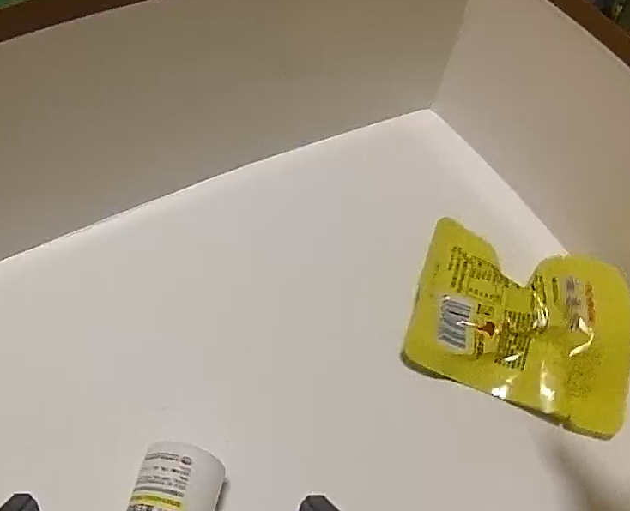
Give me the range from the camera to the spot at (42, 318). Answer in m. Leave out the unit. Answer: 0.238
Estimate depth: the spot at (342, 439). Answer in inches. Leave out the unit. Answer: 9.2
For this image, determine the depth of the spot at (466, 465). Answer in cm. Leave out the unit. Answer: 23.7
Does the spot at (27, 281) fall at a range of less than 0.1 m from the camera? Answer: no
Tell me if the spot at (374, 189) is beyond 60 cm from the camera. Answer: no
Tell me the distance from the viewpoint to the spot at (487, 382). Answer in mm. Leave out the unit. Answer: 258
